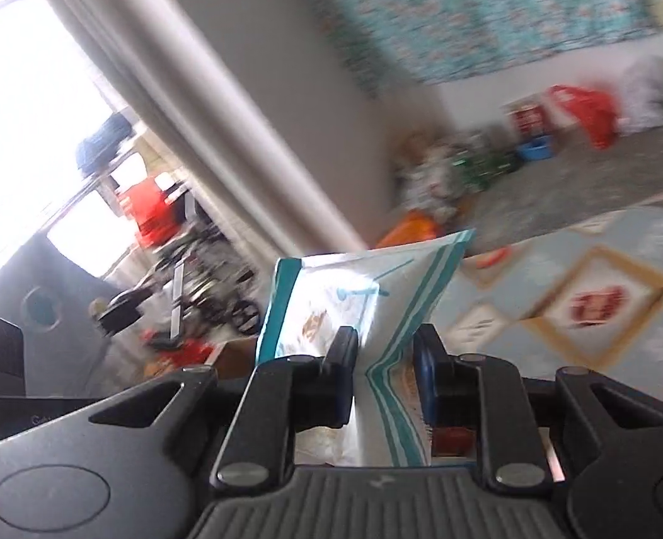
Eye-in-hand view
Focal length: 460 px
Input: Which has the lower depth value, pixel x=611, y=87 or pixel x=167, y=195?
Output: pixel x=611, y=87
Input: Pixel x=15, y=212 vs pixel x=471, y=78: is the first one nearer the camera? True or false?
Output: false
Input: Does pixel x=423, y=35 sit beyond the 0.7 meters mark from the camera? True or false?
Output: true
